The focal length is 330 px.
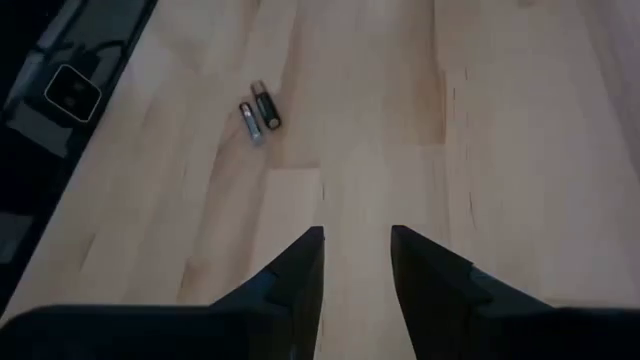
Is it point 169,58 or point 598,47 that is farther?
point 169,58

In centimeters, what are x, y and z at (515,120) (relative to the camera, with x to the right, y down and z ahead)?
(13.9, -4.4, 23.3)

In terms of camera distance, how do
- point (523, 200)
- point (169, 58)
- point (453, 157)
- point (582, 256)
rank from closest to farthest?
point (582, 256) < point (523, 200) < point (453, 157) < point (169, 58)

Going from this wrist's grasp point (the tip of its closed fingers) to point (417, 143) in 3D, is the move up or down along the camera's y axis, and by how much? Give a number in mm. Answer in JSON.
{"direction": "up", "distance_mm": 47}

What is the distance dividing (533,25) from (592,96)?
0.082 meters

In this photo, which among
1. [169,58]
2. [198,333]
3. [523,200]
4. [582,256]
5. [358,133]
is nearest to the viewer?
[198,333]

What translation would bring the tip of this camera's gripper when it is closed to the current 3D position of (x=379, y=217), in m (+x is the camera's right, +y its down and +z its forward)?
(0.028, 0.006, 0.112)

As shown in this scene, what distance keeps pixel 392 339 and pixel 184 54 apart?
33.8 cm

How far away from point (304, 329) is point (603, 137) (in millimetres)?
245

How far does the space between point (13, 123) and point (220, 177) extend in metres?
0.199

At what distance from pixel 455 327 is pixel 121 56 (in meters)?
0.439

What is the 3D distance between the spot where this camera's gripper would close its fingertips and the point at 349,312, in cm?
10.8

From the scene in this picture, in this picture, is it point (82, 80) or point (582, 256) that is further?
point (82, 80)

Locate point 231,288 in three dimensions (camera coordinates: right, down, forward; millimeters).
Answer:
(-62, 72, 221)

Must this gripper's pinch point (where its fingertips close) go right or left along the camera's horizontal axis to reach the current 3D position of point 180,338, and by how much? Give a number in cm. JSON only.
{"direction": "left", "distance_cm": 2.7}

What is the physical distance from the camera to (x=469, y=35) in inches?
10.92

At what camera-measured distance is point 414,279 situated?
8.3 centimetres

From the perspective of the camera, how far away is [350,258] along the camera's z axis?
0.213 meters

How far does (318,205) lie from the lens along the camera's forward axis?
0.770 ft

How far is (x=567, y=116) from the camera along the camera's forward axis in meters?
0.226

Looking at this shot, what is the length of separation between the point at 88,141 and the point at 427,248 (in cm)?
35.6

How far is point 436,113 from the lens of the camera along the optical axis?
249 millimetres

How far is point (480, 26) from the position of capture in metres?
0.279

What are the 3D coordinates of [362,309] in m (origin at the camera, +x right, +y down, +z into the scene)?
(0.024, 0.077, 0.197)

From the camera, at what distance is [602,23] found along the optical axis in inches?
10.01

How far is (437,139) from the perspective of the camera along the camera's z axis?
0.239 m

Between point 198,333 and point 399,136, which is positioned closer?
point 198,333
